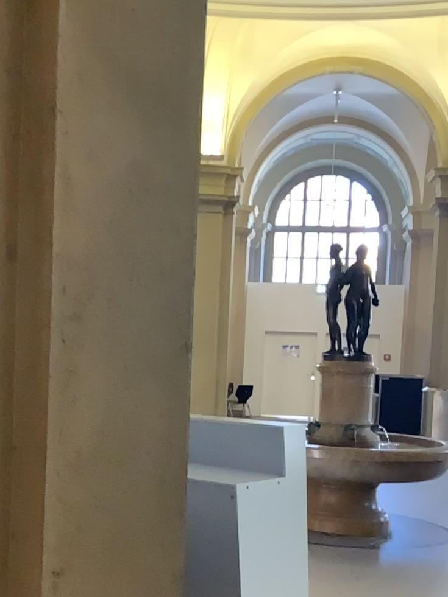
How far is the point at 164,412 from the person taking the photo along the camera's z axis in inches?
96.3

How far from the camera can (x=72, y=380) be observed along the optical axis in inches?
85.5

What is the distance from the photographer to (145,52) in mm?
2362

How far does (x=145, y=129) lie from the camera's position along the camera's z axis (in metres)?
2.37

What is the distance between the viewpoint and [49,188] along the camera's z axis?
214 cm

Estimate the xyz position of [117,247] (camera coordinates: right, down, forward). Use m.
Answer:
(-0.25, -0.12, 2.31)

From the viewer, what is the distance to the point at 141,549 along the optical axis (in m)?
2.38

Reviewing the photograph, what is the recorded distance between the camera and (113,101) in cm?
229

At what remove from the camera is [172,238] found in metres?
2.43

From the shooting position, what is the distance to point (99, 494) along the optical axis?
2.24 meters
